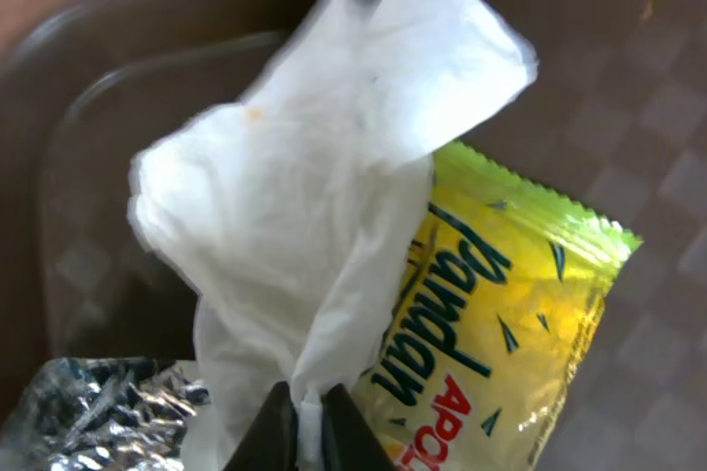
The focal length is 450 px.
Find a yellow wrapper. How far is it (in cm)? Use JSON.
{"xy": [517, 259], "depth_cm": 9.4}
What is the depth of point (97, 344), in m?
0.12
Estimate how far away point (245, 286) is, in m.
0.10
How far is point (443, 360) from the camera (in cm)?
9.3
